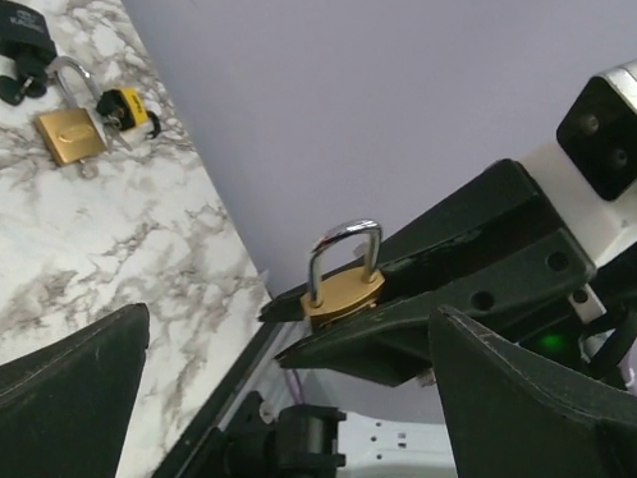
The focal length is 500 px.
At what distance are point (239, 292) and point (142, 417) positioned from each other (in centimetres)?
25.3

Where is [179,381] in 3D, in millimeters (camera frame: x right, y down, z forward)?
(-156, 160, 554)

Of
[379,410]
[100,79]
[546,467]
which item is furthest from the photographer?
[379,410]

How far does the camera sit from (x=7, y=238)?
16.72 inches

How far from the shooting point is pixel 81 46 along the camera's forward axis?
1.901 feet

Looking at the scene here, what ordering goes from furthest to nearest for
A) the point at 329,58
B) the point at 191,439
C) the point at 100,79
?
the point at 329,58, the point at 100,79, the point at 191,439

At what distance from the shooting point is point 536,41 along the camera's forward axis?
1.992 feet

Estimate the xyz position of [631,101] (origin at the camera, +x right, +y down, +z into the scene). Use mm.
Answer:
(114, -50, 185)

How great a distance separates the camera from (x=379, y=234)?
0.16m

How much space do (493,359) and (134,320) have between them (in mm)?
93

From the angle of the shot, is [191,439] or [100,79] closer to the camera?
[191,439]

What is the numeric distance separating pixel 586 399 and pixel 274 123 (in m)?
0.69

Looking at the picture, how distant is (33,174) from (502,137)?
1.796 ft

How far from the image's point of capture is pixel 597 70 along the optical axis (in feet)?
1.97

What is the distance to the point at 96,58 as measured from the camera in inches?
23.45

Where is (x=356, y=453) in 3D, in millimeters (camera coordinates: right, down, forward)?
(38, 218, 504)

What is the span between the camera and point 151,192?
61.1cm

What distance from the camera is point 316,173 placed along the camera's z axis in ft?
2.43

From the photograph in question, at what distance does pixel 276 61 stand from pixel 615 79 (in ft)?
1.86

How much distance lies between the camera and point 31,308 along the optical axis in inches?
16.69

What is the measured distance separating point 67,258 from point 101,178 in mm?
111

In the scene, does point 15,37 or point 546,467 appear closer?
point 546,467

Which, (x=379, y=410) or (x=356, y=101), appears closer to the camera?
(x=356, y=101)
